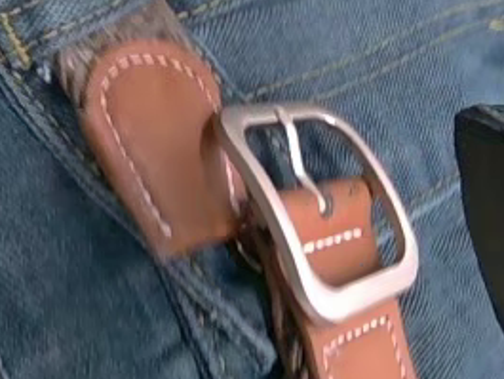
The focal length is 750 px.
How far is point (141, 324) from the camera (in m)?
0.13
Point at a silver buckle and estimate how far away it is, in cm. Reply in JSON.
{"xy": [328, 303], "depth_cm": 12.7}
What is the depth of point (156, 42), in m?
0.14
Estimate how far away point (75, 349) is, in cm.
12.3
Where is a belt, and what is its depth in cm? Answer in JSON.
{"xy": [172, 151], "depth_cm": 13.6}
